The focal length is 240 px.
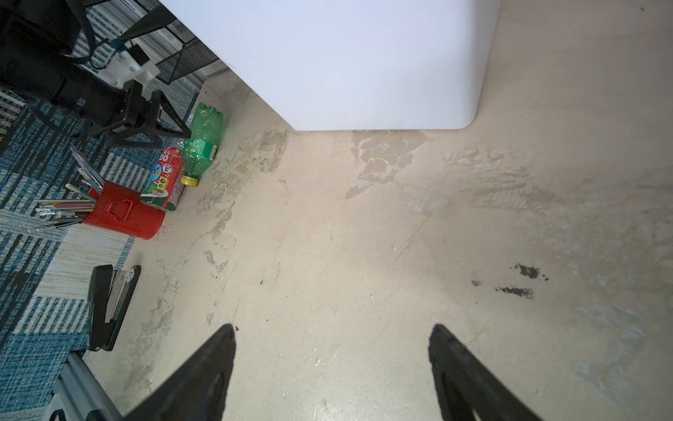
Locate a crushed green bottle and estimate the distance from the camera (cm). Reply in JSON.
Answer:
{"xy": [202, 142], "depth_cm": 48.5}

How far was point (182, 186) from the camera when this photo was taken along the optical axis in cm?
52.3

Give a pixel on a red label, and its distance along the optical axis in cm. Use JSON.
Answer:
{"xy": [165, 178], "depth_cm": 48.9}

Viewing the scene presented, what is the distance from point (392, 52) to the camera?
195 mm

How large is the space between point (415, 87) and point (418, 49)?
3.9cm

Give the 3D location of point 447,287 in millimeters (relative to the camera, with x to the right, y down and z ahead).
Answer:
(105, 66, 214)

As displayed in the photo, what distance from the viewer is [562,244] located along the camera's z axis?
0.186 metres

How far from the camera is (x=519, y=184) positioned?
0.213 m

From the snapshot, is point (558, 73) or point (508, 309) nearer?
point (508, 309)

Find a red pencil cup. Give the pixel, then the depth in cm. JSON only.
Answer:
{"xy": [124, 214], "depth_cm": 47.6}

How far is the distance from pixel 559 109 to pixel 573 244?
11.8 cm

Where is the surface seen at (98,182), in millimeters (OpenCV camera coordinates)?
(-450, -47, 454)

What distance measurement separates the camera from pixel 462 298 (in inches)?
8.11

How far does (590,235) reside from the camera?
18.0 cm

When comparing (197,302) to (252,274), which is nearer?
(252,274)

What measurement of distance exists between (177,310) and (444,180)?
17.71 inches

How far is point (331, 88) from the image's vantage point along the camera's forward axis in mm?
263

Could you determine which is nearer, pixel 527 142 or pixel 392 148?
pixel 527 142

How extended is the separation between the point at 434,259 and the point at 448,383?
156 millimetres

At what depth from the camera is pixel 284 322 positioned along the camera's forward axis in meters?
0.287

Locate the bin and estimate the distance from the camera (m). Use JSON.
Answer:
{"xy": [346, 54], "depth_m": 0.214}
